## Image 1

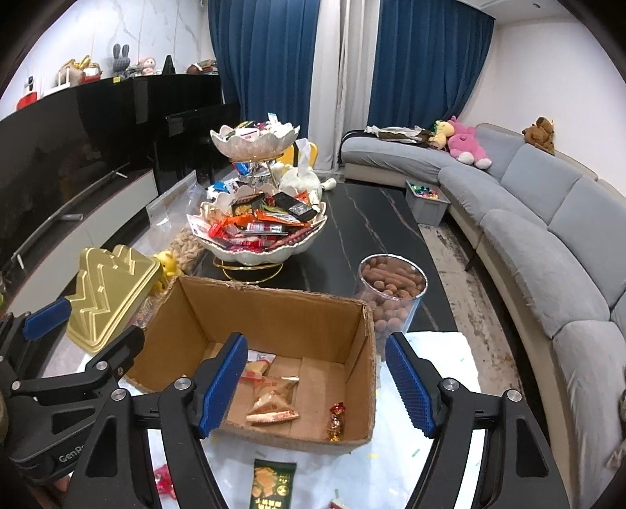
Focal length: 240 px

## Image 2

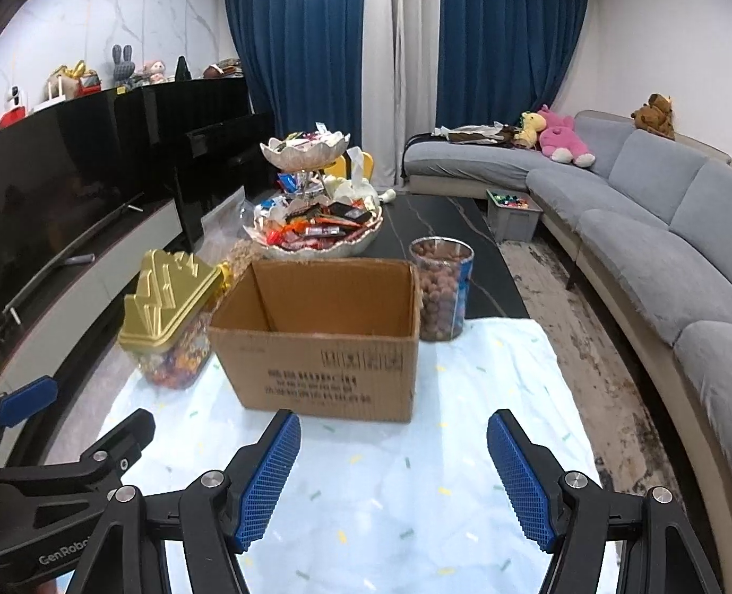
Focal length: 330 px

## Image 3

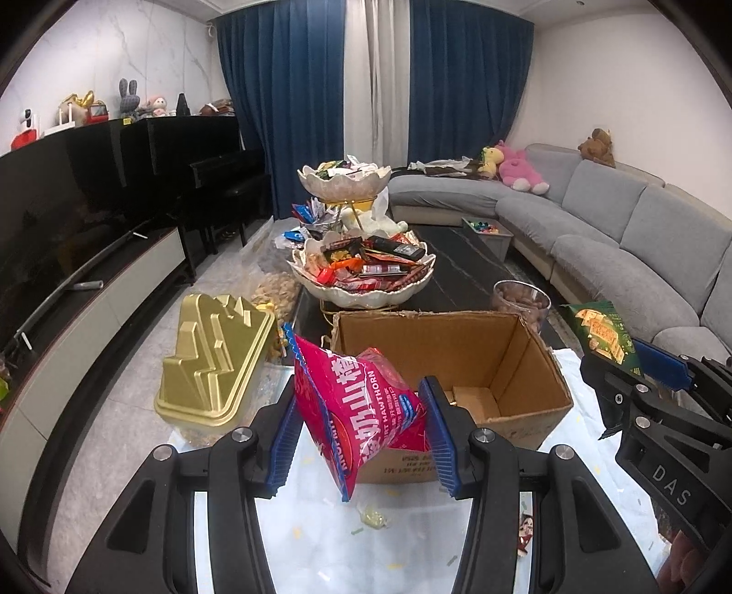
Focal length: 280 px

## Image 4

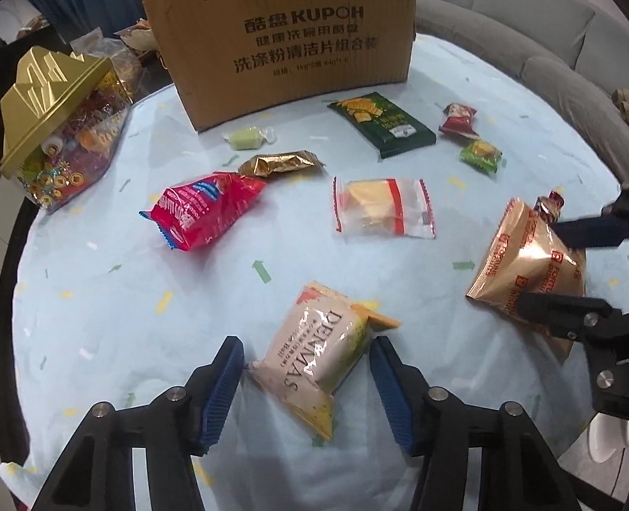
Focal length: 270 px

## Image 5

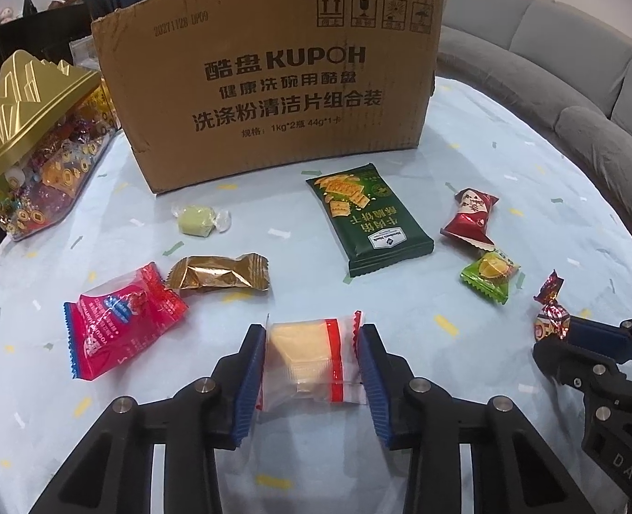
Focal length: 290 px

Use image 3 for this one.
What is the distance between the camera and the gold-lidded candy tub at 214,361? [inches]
11.1 inches
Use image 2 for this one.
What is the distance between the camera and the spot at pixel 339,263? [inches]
16.7 inches
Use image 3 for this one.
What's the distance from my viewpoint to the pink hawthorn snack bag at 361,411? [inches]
3.1 inches
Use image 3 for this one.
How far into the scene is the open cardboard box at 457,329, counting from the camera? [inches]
12.7 inches
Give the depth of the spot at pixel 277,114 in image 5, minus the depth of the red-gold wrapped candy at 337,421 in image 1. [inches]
-3.3 inches
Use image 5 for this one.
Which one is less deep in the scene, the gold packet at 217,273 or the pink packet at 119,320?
the pink packet
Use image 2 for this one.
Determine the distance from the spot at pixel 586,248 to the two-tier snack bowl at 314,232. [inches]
42.7 inches
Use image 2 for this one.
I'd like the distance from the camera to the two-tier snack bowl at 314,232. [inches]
23.5 inches
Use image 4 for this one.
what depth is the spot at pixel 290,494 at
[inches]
3.4 inches
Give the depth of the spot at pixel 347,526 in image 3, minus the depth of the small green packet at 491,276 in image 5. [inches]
4.3 inches
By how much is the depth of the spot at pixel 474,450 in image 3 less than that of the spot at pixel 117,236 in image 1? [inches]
38.8 inches
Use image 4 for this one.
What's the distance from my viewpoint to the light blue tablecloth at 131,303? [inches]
5.5 inches
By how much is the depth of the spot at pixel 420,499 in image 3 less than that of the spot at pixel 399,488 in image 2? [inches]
1.7 inches
